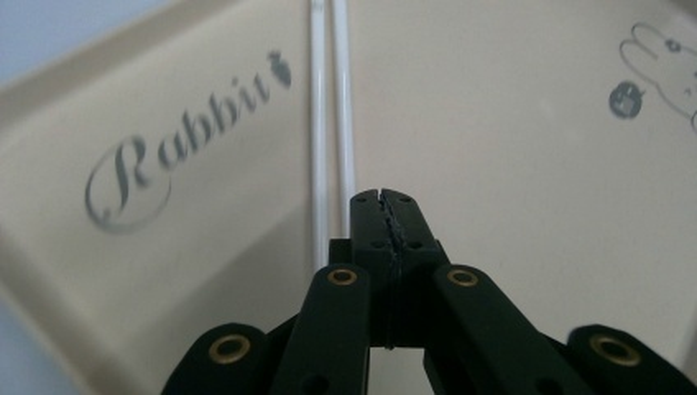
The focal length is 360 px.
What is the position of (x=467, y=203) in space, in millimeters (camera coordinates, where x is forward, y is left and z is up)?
(161, -54, -2)

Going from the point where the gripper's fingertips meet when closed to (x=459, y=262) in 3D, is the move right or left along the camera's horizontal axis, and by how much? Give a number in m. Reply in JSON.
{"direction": "right", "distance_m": 0.037}

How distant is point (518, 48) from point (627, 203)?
101 mm

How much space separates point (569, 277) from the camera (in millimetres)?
157

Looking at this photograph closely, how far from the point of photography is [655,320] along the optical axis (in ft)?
0.516

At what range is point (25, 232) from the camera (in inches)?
4.94

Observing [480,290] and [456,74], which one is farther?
[456,74]

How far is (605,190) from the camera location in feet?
0.584

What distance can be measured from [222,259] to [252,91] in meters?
0.077

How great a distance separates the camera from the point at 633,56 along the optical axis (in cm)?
21.8

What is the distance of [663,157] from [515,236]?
10.9 cm

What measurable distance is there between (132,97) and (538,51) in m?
0.212

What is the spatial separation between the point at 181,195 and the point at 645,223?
216 millimetres

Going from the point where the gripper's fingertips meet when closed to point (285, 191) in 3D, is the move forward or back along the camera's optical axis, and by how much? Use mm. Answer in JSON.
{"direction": "forward", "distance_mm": 34}

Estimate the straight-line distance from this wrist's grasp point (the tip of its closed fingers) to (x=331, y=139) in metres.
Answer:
0.060

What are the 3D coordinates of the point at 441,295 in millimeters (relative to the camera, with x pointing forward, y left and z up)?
(62, -16, -17)

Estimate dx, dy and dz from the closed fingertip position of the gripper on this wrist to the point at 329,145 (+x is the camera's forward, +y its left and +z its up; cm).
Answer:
(4.5, 1.8, 3.1)

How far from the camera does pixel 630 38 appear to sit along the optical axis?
224mm

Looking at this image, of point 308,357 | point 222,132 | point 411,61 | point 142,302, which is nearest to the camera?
point 308,357

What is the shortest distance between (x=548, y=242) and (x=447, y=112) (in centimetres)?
7.7

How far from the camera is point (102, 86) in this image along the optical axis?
0.489ft

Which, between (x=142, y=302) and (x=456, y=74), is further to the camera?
(x=456, y=74)

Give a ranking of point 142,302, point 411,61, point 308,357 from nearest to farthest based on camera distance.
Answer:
point 308,357, point 142,302, point 411,61

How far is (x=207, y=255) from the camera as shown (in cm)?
13.4

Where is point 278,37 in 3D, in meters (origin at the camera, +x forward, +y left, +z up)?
(0.175, 0.034, 0.079)

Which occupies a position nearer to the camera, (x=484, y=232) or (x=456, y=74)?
(x=484, y=232)

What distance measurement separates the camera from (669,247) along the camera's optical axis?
172mm
